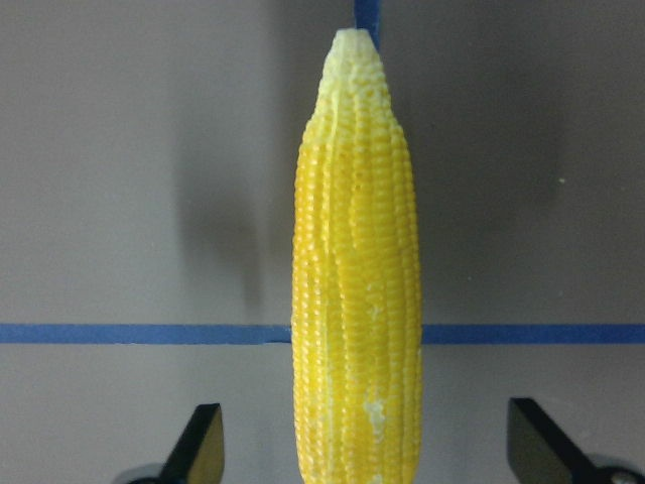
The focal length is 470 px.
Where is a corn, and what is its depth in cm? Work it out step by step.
Position in the image: (357, 291)
Edges: (293, 256), (417, 256)
Apparent size = 417 - 293 = 124 px
True size ~ 4.4 cm
Distance = focal length * true size / apparent size = 470 * 4.4 / 124 = 16.7 cm
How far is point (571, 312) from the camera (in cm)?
21.1
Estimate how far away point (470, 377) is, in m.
0.220
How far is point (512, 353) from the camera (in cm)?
21.7
